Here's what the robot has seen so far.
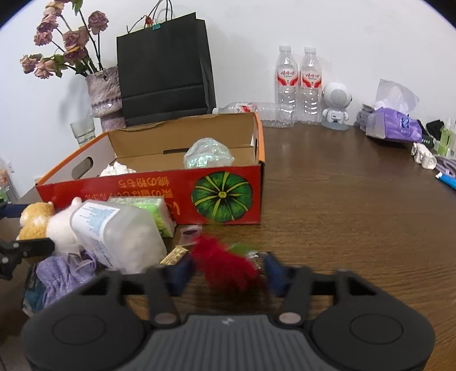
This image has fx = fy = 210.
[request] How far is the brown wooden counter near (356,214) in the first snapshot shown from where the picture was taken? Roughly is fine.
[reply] around 23 centimetres
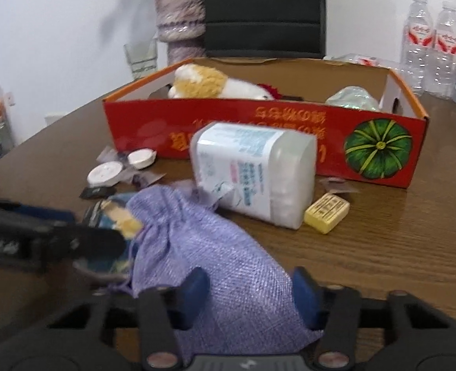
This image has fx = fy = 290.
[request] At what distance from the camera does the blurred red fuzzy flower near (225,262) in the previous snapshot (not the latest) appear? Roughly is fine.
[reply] around 13 centimetres
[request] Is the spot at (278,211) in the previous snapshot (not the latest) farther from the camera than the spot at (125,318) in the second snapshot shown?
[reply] yes
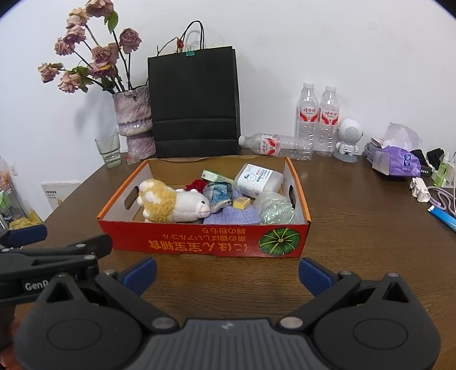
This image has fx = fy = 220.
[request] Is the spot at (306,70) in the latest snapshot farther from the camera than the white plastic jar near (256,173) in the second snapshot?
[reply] yes
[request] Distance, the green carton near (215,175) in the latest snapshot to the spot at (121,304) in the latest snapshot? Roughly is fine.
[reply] around 39 centimetres
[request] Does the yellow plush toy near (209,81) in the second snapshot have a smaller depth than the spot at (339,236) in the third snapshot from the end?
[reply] no
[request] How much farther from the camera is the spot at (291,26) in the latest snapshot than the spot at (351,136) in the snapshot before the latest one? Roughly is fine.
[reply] 29 centimetres
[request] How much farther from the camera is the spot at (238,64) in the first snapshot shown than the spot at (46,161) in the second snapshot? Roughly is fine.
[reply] 15 centimetres
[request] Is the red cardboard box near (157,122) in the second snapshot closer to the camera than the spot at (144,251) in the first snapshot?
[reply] no
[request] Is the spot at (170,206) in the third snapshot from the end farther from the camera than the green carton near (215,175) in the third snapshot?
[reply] no
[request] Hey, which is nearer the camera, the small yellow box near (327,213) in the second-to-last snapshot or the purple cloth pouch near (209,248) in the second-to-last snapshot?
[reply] the purple cloth pouch
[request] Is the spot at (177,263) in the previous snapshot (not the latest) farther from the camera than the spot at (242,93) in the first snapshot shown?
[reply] no
